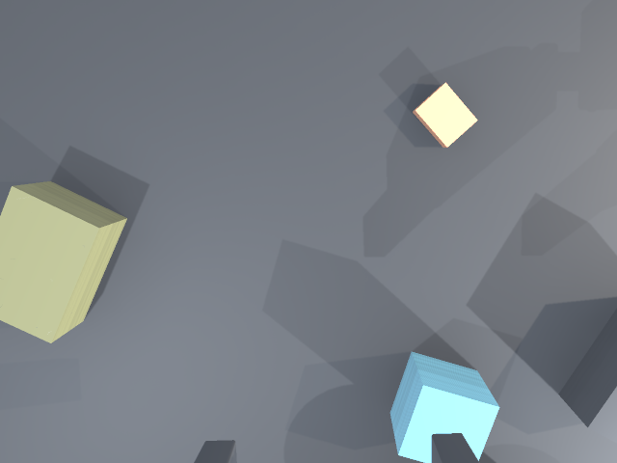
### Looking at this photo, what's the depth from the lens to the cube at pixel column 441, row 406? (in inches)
Estimated at 8.6 inches.

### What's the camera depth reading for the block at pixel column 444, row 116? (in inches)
Its depth is about 8.8 inches.

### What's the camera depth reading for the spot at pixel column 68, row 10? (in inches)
Somewhere near 9.3 inches.

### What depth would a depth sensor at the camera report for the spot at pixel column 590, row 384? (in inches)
I'd say 9.2 inches.

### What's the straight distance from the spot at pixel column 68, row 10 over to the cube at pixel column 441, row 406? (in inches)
9.9 inches or so.

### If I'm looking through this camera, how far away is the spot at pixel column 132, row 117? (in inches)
Depth: 9.5 inches.

